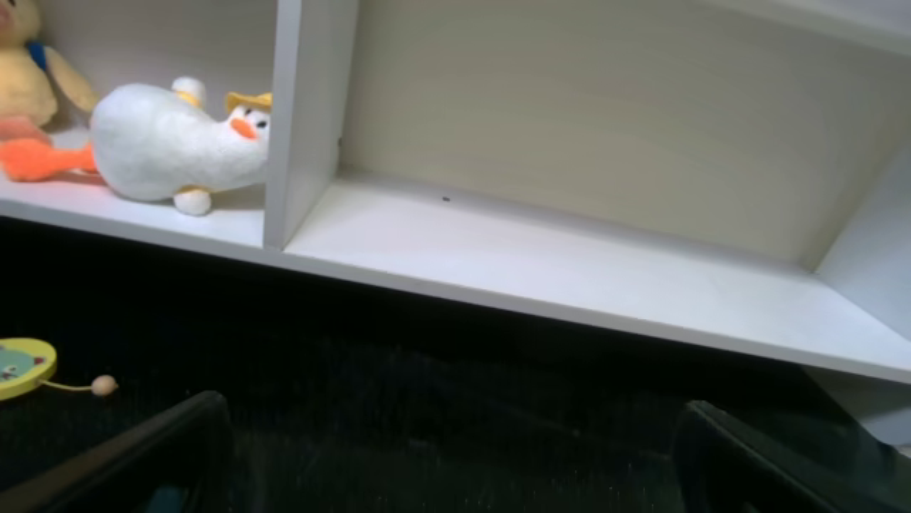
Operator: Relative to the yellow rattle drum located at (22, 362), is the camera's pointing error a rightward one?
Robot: yes
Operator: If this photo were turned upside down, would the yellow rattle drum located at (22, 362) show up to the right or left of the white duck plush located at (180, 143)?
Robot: right
